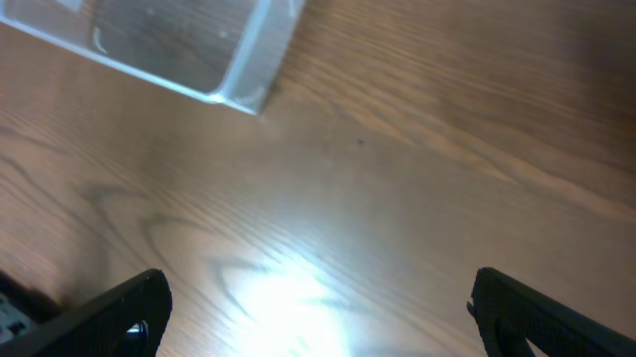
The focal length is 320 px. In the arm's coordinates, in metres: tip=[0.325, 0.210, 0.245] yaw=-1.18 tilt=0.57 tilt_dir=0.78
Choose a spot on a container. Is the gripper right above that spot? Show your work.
Container: pixel (202, 46)
Spot straight below the gripper: (373, 233)
Offset right in the image ≈ -0.208 m
Offset up in the image ≈ 0.228 m
Image right, in the arm's axes = (cos(yaw), sin(yaw)) = (cos(-1.18), sin(-1.18)) = (0.381, -0.925)
Image up, in the arm's axes = (-sin(yaw), cos(yaw)) = (0.925, 0.381)
Move = offset right × image right + offset up × image up = -0.208 × (0.381, -0.925) + 0.228 × (0.925, 0.381) = (0.132, 0.279) m
Target = tip + move = (0.325, 0.210) + (0.132, 0.279) = (0.457, 0.489) m
Distance to move = √(0.132² + 0.279²) = 0.309 m
Lined up (within 0.02 m)? 0.309 ≥ 0.02, so no
